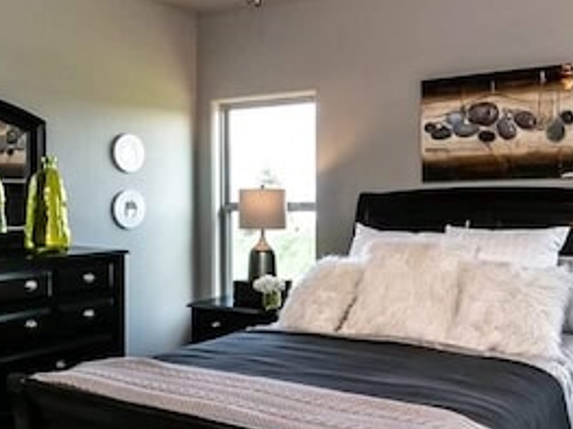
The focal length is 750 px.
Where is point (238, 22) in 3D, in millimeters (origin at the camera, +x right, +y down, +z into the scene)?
(-295, -1239, 5088)

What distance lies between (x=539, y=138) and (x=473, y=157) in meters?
0.36

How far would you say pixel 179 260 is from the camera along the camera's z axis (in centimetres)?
514

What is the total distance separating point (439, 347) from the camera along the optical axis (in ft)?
9.41

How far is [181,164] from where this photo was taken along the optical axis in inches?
204

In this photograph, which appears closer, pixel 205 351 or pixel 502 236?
pixel 205 351

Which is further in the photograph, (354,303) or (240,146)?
(240,146)

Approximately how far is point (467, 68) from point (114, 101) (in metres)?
2.12

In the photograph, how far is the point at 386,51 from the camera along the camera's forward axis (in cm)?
440

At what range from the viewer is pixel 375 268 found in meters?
3.29

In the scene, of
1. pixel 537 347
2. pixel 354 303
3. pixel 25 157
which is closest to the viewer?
pixel 537 347

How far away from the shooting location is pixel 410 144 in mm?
4285

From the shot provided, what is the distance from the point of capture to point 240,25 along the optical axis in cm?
507

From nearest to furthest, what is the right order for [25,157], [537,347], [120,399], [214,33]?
[120,399]
[537,347]
[25,157]
[214,33]

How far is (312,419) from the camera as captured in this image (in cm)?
190

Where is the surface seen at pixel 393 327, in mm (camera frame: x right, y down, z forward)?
(444, 469, 3025)

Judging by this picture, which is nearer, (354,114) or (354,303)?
(354,303)

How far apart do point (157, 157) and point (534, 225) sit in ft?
8.17

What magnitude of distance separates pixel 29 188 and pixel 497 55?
8.52 feet

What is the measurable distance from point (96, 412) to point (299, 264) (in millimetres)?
2687

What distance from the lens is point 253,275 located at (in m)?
4.52

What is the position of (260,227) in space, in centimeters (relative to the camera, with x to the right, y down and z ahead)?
(-14, 9, 447)

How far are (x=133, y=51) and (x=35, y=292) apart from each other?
1.84 metres
